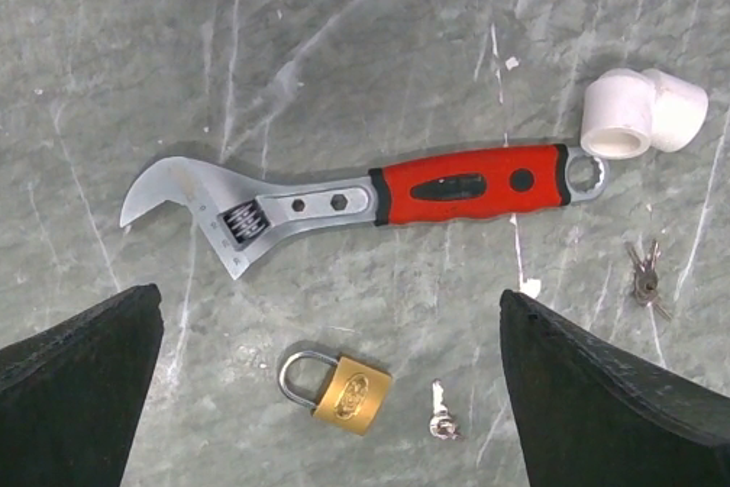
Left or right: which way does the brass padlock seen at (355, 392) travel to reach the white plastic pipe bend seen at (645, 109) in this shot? Right.
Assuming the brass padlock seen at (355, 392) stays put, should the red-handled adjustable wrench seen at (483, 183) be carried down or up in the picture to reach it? Down.
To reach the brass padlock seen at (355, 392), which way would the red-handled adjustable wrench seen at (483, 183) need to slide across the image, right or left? Left.
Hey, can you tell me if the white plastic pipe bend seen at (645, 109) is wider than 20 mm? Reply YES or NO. YES.
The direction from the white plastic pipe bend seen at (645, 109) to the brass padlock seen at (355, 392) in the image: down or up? Down.
